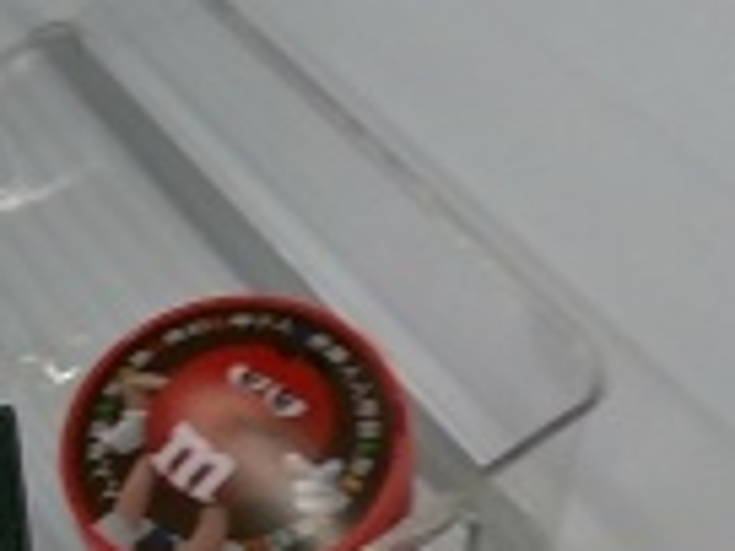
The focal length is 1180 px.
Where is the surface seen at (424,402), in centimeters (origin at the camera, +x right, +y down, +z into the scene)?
(1.6, 3.4, 31.0)

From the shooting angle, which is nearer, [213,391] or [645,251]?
[213,391]

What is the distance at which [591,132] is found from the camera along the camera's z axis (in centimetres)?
37.3

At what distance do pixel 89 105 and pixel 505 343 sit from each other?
160 millimetres

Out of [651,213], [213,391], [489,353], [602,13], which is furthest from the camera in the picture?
[602,13]

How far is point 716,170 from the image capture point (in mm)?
361

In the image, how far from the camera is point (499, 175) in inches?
14.28

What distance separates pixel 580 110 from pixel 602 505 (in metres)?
0.143

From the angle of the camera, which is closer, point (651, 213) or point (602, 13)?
point (651, 213)

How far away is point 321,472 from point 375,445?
0.037ft

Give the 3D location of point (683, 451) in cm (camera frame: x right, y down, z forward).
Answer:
(8.2, 4.6, 29.8)

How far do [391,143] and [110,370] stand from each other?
0.169 metres

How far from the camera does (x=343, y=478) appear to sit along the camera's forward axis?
0.678 feet

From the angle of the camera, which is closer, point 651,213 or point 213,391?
point 213,391

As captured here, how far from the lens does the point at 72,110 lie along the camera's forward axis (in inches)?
15.20

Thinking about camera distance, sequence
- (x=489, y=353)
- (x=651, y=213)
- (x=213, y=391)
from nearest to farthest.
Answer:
1. (x=213, y=391)
2. (x=489, y=353)
3. (x=651, y=213)

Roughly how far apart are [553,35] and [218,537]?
255 millimetres

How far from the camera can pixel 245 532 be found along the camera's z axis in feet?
0.659

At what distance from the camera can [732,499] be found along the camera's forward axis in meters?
0.288

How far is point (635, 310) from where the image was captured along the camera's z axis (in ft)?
1.075

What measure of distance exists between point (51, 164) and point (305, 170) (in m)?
0.078

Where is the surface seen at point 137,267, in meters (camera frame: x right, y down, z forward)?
(-0.065, -0.002, 0.342)

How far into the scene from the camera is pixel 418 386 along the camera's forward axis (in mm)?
312
